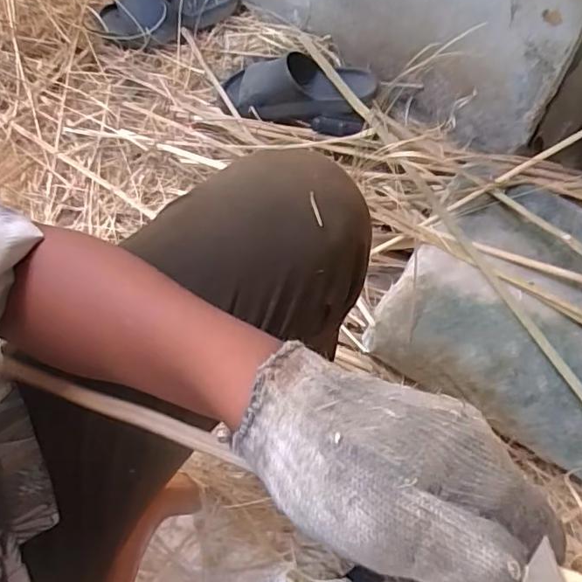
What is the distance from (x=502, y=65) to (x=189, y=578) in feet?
2.649

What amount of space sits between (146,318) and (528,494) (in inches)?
7.58

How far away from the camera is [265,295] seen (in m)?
0.361

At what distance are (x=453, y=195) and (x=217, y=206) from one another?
0.471 m

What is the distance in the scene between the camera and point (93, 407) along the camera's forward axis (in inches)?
13.62

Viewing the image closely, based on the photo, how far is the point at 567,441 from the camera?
64.5 cm

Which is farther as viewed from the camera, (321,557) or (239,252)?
(321,557)

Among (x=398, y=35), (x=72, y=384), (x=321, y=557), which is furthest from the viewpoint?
(x=398, y=35)

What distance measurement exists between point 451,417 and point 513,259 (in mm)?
552

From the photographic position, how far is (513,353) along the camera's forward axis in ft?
2.173

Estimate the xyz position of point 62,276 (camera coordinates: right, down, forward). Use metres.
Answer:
(-0.132, -0.009, 0.310)

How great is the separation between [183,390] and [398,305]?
0.447 m

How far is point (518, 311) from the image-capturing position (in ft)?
2.221

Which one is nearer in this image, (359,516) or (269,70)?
(359,516)

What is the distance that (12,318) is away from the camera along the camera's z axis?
0.338 metres

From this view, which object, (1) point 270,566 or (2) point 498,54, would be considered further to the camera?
(2) point 498,54

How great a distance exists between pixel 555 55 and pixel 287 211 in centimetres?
56.3

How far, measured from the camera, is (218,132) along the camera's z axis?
0.880 meters

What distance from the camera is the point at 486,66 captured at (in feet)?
2.604

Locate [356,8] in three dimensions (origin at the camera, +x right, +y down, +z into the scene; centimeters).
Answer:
(10.9, -47.5, 88.4)

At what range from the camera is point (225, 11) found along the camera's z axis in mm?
1020

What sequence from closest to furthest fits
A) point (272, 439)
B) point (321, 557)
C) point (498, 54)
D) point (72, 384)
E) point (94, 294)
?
1. point (272, 439)
2. point (94, 294)
3. point (72, 384)
4. point (321, 557)
5. point (498, 54)

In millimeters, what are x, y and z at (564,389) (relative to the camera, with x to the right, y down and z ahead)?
(316, 112, 643)
